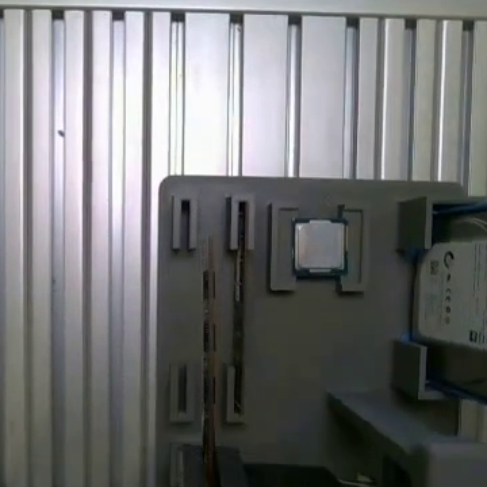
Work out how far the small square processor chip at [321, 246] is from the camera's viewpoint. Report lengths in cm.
34.3
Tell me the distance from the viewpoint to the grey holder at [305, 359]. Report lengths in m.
0.359
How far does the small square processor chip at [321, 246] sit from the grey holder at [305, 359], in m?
0.076
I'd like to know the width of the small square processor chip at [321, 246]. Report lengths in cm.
3.3
